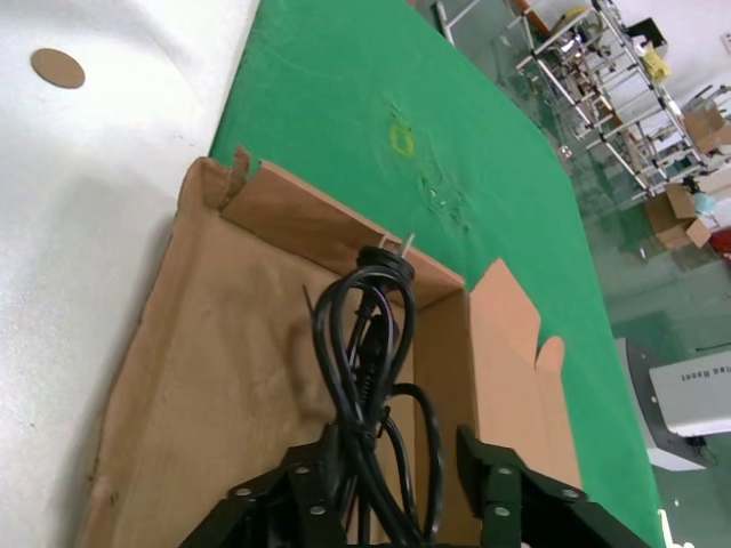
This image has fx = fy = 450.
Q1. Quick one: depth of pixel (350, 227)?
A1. roughly 0.283 metres

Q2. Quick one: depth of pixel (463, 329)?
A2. roughly 0.322 metres

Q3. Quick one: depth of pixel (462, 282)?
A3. roughly 0.333 metres

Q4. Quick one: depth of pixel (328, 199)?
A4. roughly 0.267 metres

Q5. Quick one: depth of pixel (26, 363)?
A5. roughly 0.189 metres

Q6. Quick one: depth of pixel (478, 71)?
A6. roughly 0.715 metres

